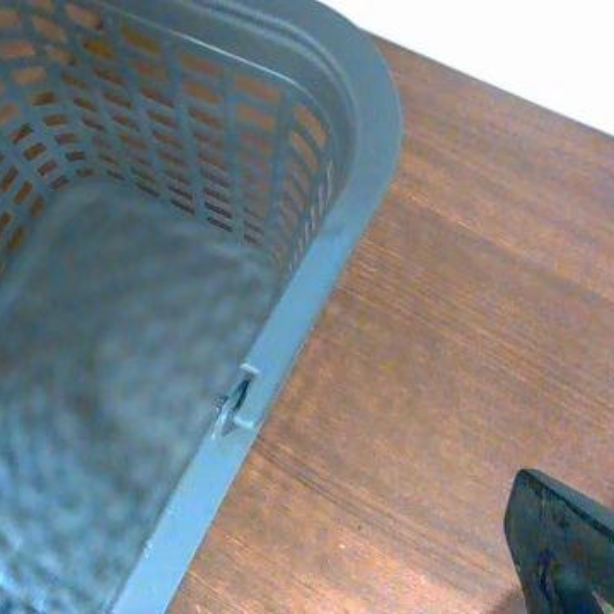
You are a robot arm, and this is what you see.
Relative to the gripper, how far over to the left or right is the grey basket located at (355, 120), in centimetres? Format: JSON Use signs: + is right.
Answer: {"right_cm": 4.6}
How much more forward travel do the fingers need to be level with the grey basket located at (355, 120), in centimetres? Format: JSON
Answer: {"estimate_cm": 15.9}
